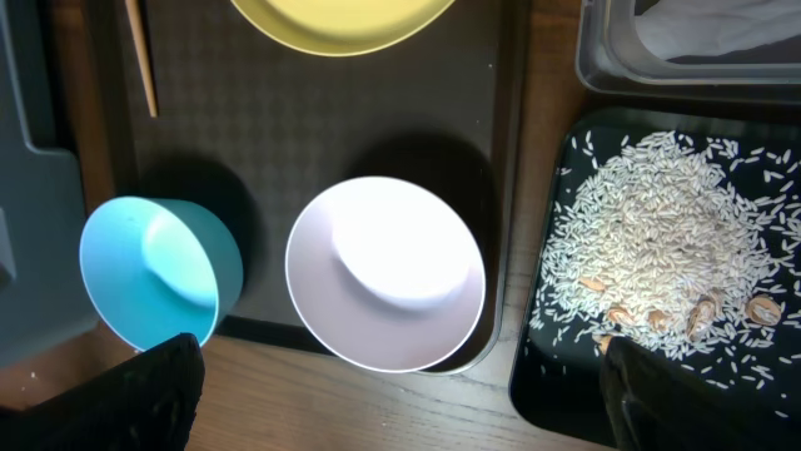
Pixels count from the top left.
Along the gripper's forward direction, how far do the fingertips have left to the light-blue bowl at 159,251, in centimeters?
21.9

The chopstick: lateral and vertical shift needed to align the TCP, in centimeters?
left 18.5 and up 6.8

Quick sanity check: is the white bowl at 388,283 closer than 9 cm to the end effector tips?
no

would 12 cm of forward travel leave the gripper short of the chopstick
yes

What's the sideways correction so the jaws line up with the light-blue bowl at 159,251, in centimeters?
left 19.6

Distance, please: fingertips to the yellow plate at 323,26. Use centimeters.
22.8

